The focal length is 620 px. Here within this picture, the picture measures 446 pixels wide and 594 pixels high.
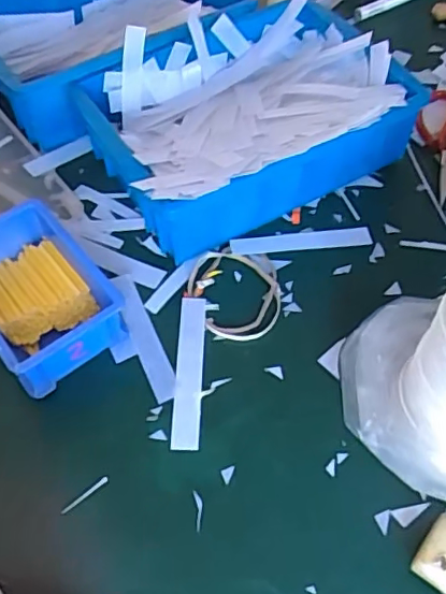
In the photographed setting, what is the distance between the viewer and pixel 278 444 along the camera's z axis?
0.457 m

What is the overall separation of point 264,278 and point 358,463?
6.78 inches

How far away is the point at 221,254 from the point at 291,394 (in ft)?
0.465

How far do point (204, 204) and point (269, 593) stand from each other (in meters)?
0.273

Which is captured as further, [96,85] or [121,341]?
[96,85]

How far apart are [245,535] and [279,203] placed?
11.09 inches

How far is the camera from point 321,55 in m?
0.601

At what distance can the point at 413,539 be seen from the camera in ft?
1.369

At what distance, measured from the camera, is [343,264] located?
0.546m

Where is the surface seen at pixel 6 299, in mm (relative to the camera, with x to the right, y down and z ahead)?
(-183, 2, 515)

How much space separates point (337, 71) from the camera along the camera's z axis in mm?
591

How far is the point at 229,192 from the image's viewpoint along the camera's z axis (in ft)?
1.577

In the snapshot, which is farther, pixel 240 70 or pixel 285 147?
pixel 240 70

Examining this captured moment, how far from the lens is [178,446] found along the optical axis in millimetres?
458

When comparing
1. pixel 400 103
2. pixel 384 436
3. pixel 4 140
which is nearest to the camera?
pixel 384 436

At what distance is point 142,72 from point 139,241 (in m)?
0.169

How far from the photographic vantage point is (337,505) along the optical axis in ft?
1.423

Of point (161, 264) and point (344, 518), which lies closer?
point (344, 518)

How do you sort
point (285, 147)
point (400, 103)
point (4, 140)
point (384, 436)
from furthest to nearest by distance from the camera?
1. point (4, 140)
2. point (400, 103)
3. point (285, 147)
4. point (384, 436)

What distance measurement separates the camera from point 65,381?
1.606 ft

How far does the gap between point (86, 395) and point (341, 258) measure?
24.9cm

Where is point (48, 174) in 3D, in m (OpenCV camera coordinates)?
(-0.175, -0.123, 0.606)

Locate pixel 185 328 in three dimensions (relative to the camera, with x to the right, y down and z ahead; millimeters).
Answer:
(-31, 25, 508)
